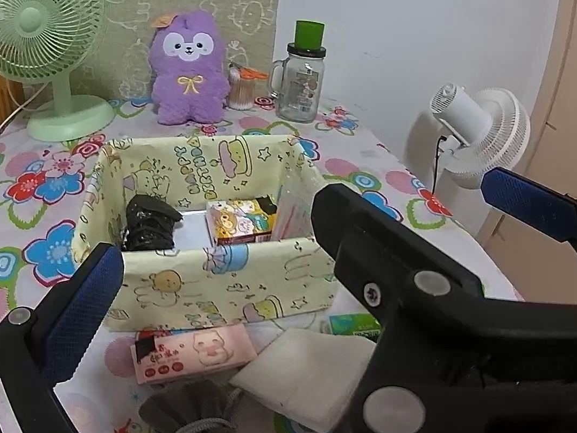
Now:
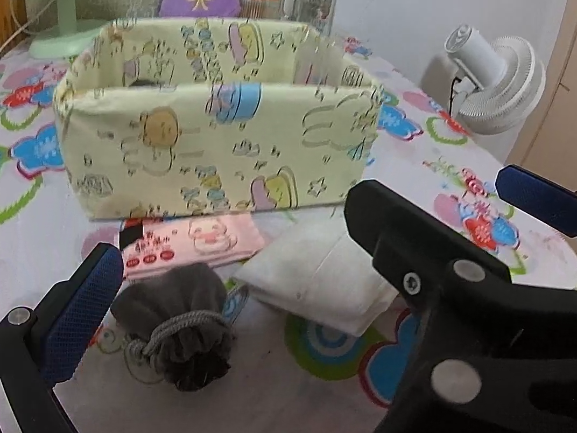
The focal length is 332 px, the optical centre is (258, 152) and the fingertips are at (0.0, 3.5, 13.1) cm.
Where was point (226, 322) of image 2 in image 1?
[228, 424]
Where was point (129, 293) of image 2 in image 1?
[153, 402]
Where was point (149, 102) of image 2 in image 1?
[157, 266]
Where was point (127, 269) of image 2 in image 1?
[146, 377]
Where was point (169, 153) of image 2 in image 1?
[174, 294]
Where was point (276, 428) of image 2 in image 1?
out of view
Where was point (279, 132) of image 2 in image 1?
[265, 276]
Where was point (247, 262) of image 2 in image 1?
[242, 370]
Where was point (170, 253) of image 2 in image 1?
[179, 365]
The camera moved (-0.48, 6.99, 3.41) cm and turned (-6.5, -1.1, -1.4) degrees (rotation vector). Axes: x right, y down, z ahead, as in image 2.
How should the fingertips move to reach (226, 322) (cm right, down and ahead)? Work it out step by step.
Same point in image 1: (228, 424)
Lens distortion: too large to triangulate
Depth by eye ~ 13.2 cm
Right of the camera ~ -1.4 cm
Down from the camera ~ 7.5 cm
From the fingertips = (right, down, depth) - fingertips = (-1.4, 7.5, 13.2) - (0.0, 3.5, 13.1) = (-1.4, 4.0, 0.1) cm
Would closing now pinch that exact spot? no
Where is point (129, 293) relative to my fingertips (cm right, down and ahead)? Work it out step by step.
Same point in image 1: (153, 402)
Lens distortion: too large to triangulate
Depth by eye ~ 14.2 cm
Right of the camera ~ -6.2 cm
Down from the camera ~ 6.8 cm
From the fingertips = (right, down, depth) - fingertips = (-6.2, 6.8, 14.2) - (0.0, 3.5, 13.1) = (-6.2, 3.3, 1.1) cm
Would closing now pinch that exact spot? no
